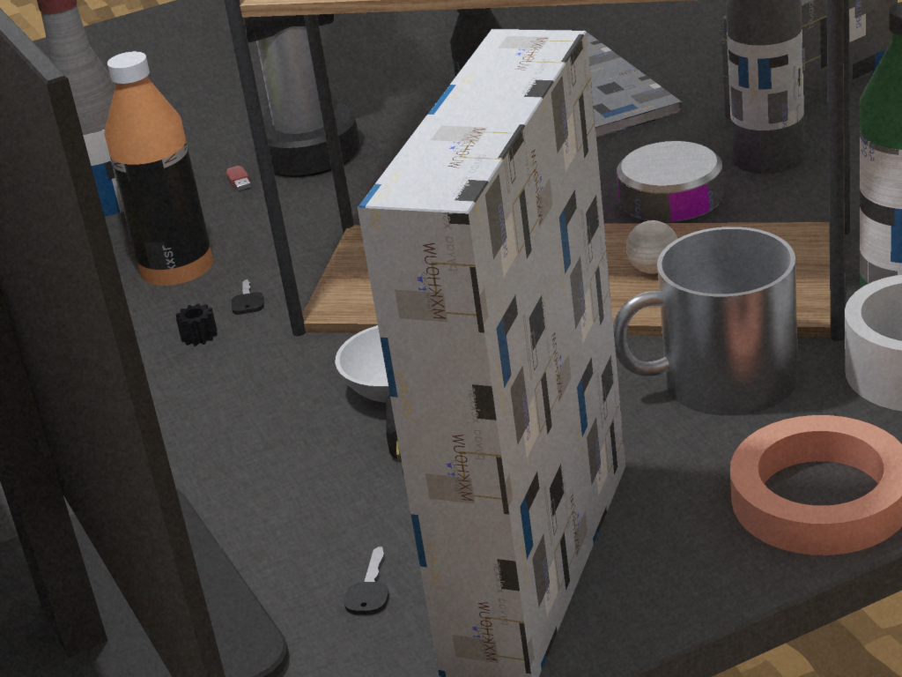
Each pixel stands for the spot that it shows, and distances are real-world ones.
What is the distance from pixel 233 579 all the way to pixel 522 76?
365 mm

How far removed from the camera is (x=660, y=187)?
138.8 centimetres

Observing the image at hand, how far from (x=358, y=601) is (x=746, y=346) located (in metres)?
0.306

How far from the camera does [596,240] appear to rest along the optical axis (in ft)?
3.395

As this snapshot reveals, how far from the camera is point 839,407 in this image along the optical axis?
1.169m

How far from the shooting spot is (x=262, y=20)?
1.484m

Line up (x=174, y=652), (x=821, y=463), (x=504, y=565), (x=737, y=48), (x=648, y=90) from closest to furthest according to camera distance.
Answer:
(x=174, y=652)
(x=504, y=565)
(x=821, y=463)
(x=737, y=48)
(x=648, y=90)

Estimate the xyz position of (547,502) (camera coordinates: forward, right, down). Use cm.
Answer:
(97.9, 5.4, 9.1)

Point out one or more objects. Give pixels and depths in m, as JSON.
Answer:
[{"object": "mug", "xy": [722, 331], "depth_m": 1.142}, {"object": "key", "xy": [247, 301], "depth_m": 1.380}]

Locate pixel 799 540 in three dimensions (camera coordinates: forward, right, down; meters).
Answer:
(1.046, 0.208, 0.121)

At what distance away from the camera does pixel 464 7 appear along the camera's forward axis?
1.161 metres

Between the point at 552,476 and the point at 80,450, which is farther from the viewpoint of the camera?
the point at 552,476

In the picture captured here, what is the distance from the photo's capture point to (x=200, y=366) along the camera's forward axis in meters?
1.314

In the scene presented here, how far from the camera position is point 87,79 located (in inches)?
55.12

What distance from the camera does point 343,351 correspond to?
4.114 ft

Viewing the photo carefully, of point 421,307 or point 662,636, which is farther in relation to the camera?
point 662,636

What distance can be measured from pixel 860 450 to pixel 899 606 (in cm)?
113.7

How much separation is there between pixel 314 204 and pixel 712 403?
1.553ft
